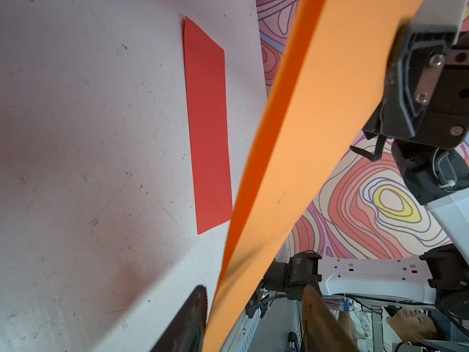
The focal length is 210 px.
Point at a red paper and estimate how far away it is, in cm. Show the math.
Pixel: (203, 52)
Edges: (203, 31), (213, 226)
Size in the image = √((213 - 203)² + (226 - 31)²) = 195 px
Actual size ≈ 30.3 cm
Distance from the camera = focal length · actual size / size in the image = 210 · 30.3 / 195 = 32.6 cm
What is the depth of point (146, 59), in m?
0.23
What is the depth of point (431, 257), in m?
0.37
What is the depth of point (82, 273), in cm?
16.7
